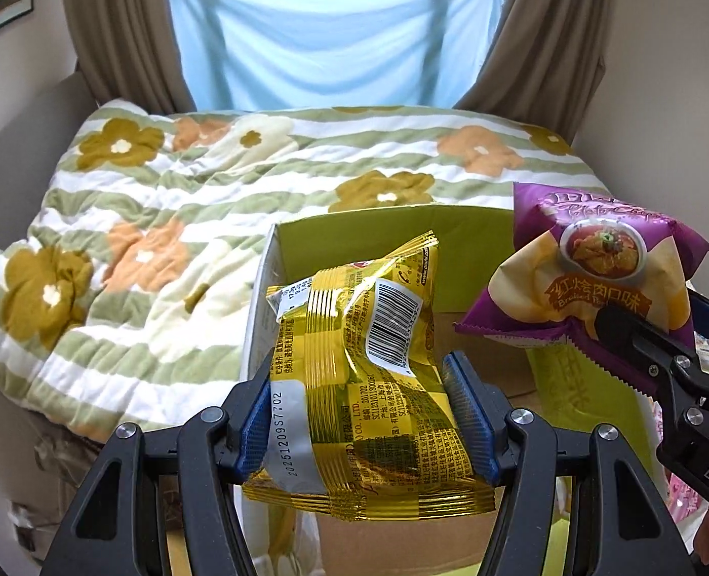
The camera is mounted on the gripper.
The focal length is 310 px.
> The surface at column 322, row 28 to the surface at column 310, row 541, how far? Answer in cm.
132.0
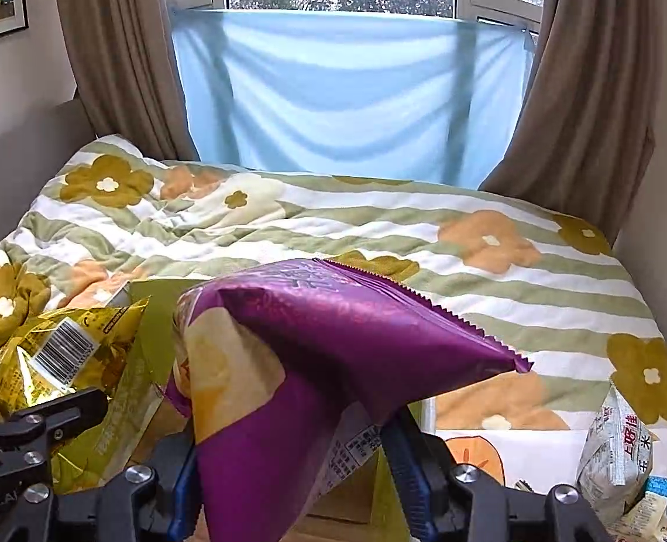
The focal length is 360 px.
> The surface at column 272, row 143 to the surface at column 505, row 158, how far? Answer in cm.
83.0
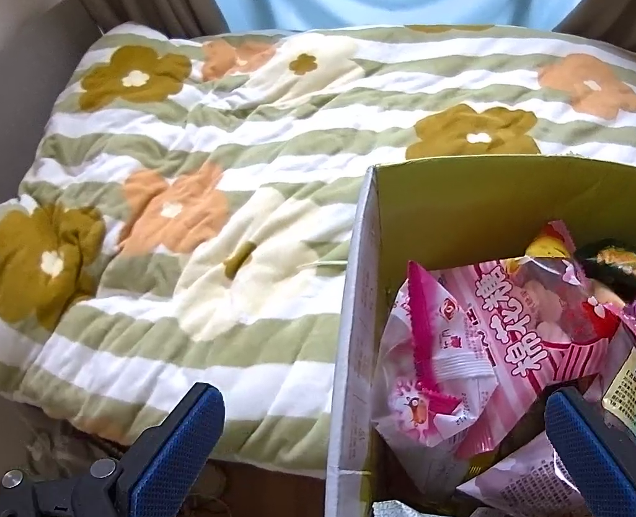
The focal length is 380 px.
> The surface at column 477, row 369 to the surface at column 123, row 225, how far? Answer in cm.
64.7
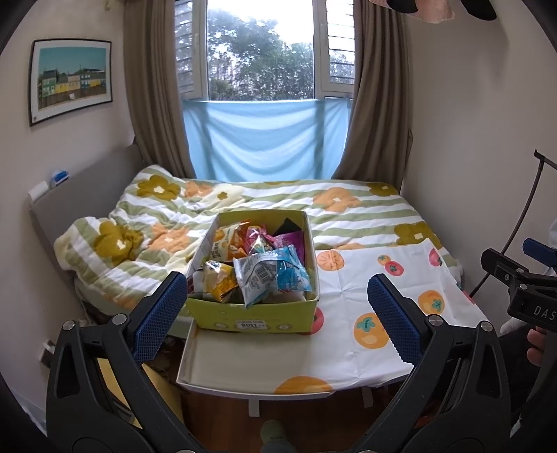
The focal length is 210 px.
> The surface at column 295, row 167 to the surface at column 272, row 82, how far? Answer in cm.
69.7
